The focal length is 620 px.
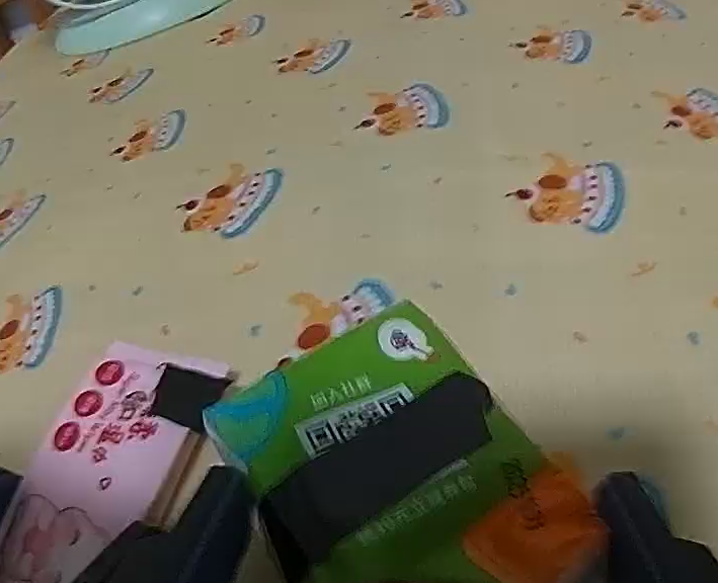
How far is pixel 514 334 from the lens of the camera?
0.507 feet

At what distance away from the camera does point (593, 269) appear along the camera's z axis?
6.48 inches

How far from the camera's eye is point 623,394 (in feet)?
0.447

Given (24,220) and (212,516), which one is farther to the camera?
(24,220)

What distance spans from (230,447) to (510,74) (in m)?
0.200

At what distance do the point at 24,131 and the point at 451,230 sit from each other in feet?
0.885

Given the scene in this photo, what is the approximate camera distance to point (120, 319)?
18.8cm

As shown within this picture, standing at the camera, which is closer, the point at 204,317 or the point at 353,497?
the point at 353,497

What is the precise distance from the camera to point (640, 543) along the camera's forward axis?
8.2 cm

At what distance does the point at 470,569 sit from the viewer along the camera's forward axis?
9.4cm

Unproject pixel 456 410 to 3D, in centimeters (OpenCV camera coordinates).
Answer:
(1.8, 2.2, 11.4)

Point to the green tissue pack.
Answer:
(418, 497)

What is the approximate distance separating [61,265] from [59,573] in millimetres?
127

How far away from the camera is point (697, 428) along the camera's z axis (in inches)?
4.92

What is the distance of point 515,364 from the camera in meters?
0.148

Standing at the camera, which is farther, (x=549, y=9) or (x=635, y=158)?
(x=549, y=9)

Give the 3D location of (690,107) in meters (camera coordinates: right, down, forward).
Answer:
(0.128, -0.074, 0.214)

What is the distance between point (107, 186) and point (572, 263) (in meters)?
0.188
